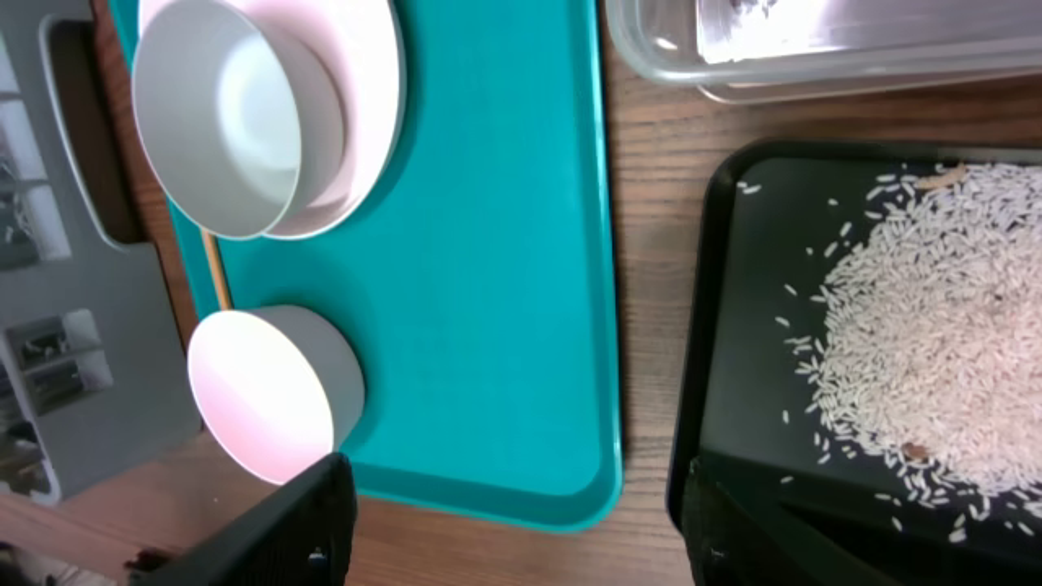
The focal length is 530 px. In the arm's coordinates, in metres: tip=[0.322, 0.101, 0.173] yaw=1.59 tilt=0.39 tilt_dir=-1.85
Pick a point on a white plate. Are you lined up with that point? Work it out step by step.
White plate: at (345, 30)
Going straight down, the gripper lands at: (656, 255)
Error right in the picture ≈ -0.165 m
Error up in the picture ≈ 0.106 m
Picture right, in the arm's axes = (cos(yaw), sin(yaw)) = (cos(1.59), sin(1.59)) = (-0.019, 1.000)
Picture up, in the arm's axes = (-sin(yaw), cos(yaw)) = (-1.000, -0.019)
Move = error right × picture right + error up × picture up = -0.165 × (-0.019, 1.000) + 0.106 × (-1.000, -0.019) = (-0.103, -0.167) m
Target = tip + move = (0.322, 0.101) + (-0.103, -0.167) = (0.219, -0.066) m
Distance to move = √((-0.103)² + (-0.167)²) = 0.196 m
Lined up (within 0.02 m)? 0.196 ≥ 0.02, so no
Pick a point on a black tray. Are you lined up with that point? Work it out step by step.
Black tray: at (761, 227)
Going straight down, the gripper lands at: (656, 255)
Error right in the picture ≈ 0.043 m
Error up in the picture ≈ 0.018 m
Picture right, in the arm's axes = (cos(yaw), sin(yaw)) = (cos(1.59), sin(1.59)) = (-0.019, 1.000)
Picture up, in the arm's axes = (-sin(yaw), cos(yaw)) = (-1.000, -0.019)
Move = error right × picture right + error up × picture up = 0.043 × (-0.019, 1.000) + 0.018 × (-1.000, -0.019) = (-0.019, 0.043) m
Target = tip + move = (0.322, 0.101) + (-0.019, 0.043) = (0.303, 0.144) m
Distance to move = √((-0.019)² + 0.043²) = 0.047 m
Lined up (within 0.02 m)? 0.047 ≥ 0.02, so no
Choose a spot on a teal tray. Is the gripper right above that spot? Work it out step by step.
Teal tray: at (458, 277)
Going straight down, the gripper lands at: (656, 255)
Error right in the picture ≈ -0.108 m
Error up in the picture ≈ -0.024 m
Picture right, in the arm's axes = (cos(yaw), sin(yaw)) = (cos(1.59), sin(1.59)) = (-0.019, 1.000)
Picture up, in the arm's axes = (-sin(yaw), cos(yaw)) = (-1.000, -0.019)
Move = error right × picture right + error up × picture up = -0.108 × (-0.019, 1.000) + (-0.024) × (-1.000, -0.019) = (0.026, -0.108) m
Target = tip + move = (0.322, 0.101) + (0.026, -0.108) = (0.348, -0.007) m
Distance to move = √(0.026² + (-0.108)²) = 0.111 m
Lined up (within 0.02 m)? 0.111 ≥ 0.02, so no
